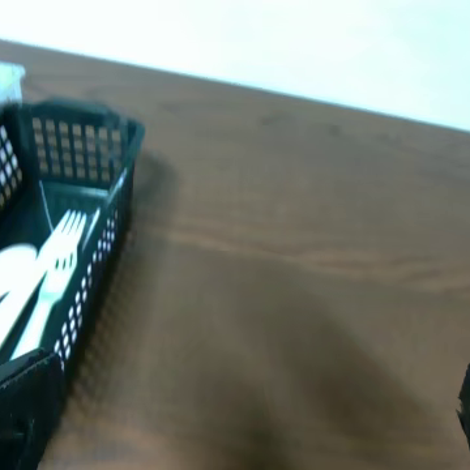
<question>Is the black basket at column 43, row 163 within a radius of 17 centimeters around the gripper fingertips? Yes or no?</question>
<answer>no</answer>
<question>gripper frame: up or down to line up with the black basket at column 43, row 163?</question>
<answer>down</answer>
